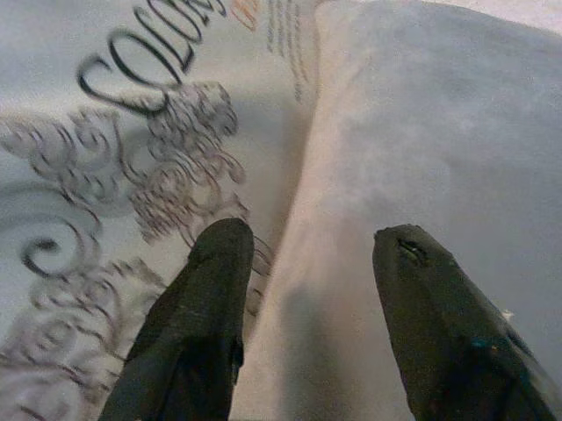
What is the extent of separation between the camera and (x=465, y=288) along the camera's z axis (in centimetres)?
7.0

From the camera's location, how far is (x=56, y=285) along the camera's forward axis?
15.6 centimetres

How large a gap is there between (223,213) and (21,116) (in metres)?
0.124

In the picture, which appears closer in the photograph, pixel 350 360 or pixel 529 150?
pixel 350 360

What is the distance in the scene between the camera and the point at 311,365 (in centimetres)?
12.8

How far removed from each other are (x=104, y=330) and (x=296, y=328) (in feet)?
0.286

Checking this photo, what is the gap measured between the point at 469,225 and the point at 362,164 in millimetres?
56

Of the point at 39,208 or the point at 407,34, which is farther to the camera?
the point at 407,34

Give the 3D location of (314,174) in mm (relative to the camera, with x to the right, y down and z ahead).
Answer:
(17, -21, 197)

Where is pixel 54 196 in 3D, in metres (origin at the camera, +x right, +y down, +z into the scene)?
(-0.112, -0.008, 0.174)

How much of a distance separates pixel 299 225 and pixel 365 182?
0.038 meters

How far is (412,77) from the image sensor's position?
0.204m

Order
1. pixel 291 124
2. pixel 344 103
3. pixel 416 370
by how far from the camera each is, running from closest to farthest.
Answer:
pixel 416 370, pixel 344 103, pixel 291 124

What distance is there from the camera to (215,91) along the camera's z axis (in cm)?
30.8

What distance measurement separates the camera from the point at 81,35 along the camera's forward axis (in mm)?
242

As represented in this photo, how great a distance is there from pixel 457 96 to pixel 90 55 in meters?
0.230

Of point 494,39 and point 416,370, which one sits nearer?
point 416,370

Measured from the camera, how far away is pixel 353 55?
243 mm

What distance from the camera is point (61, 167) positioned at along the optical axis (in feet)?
0.604

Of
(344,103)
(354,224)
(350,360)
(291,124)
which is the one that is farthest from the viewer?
(291,124)

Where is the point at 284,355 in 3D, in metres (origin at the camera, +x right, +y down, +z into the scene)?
(0.001, 0.053, 0.134)

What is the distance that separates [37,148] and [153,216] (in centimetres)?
6.6

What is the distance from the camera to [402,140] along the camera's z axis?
0.582ft
